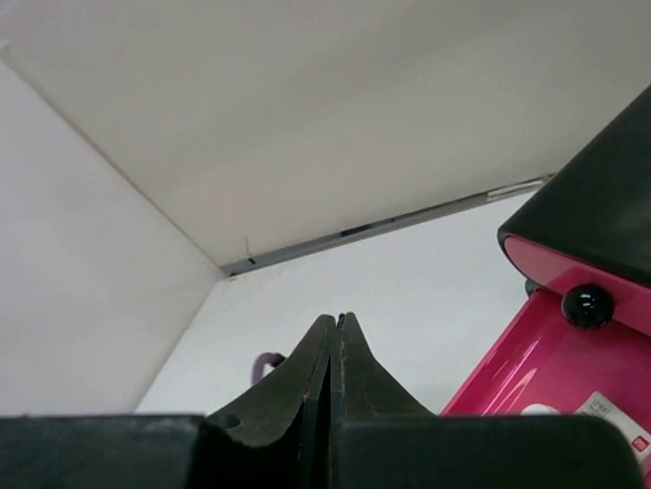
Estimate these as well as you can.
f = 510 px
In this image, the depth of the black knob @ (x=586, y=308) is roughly 29.8 cm.
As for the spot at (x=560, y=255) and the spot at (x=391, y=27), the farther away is the spot at (x=391, y=27).
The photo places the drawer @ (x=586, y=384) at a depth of 35.8 cm.
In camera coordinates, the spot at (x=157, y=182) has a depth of 98.2 cm.
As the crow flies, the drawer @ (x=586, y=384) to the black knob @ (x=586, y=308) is 9.4 cm.
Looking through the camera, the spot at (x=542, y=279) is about 36.8 cm away.
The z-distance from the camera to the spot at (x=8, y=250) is 81.2 cm.
